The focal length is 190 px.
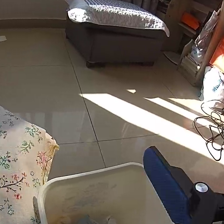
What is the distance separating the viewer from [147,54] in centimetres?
125.1

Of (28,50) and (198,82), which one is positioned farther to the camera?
(198,82)

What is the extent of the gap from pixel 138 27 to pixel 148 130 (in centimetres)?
61.0

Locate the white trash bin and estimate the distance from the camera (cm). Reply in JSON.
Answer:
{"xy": [99, 172], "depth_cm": 32.9}

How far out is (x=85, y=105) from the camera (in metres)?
0.862

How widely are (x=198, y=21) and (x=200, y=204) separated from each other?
1702 millimetres

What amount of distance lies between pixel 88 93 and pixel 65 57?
402 mm

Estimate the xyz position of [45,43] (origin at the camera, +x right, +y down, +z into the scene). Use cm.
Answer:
(-48.9, -52.4, 127.6)

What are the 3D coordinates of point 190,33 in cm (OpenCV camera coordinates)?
(74.4, -67.6, 147.8)

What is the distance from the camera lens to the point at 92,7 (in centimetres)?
91.8

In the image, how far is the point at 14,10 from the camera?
4.389 feet

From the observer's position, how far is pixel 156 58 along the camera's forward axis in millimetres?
1325

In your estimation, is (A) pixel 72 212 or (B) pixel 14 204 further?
(A) pixel 72 212

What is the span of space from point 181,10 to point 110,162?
1.537 meters

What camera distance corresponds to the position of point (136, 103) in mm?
975

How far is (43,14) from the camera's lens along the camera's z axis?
1474 mm

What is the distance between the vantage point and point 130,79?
113.6 centimetres

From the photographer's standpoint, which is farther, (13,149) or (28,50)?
(28,50)
